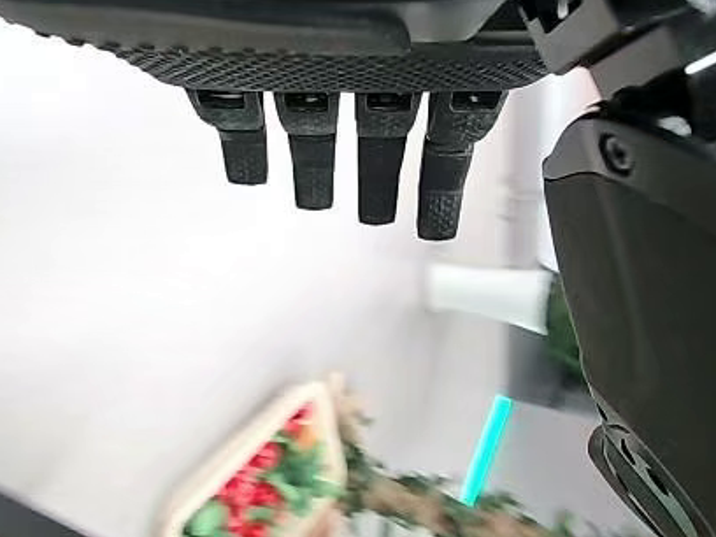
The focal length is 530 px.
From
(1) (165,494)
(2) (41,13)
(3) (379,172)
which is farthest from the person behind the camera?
(1) (165,494)

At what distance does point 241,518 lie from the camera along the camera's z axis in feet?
3.246

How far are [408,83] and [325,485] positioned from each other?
3.667ft

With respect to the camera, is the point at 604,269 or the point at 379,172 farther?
the point at 379,172

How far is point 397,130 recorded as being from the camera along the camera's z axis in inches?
5.46

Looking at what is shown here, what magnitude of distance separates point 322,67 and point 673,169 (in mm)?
54

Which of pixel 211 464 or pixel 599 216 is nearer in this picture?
pixel 599 216

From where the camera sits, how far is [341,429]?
123.9 cm

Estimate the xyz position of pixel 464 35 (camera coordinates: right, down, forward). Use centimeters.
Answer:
(1.3, -2.9, 6.5)

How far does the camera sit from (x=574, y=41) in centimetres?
7.0

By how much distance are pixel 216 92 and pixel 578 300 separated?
8.1cm

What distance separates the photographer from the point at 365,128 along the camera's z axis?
0.140m

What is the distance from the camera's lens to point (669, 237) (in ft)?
0.244

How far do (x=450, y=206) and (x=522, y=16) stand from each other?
101 millimetres

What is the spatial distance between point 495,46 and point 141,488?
3.187 feet

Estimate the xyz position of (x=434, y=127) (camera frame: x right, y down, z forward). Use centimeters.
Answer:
(2.0, -3.8, 14.3)

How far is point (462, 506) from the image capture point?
114.3cm

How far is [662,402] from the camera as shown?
0.087m

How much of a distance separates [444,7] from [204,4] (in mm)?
27

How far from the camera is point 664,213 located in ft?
0.240

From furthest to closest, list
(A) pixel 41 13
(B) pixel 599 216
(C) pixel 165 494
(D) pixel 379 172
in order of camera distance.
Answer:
(C) pixel 165 494
(D) pixel 379 172
(B) pixel 599 216
(A) pixel 41 13

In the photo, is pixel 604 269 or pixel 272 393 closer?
pixel 604 269

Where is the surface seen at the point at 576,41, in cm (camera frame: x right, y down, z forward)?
(2.8, -3.0, 7.0)
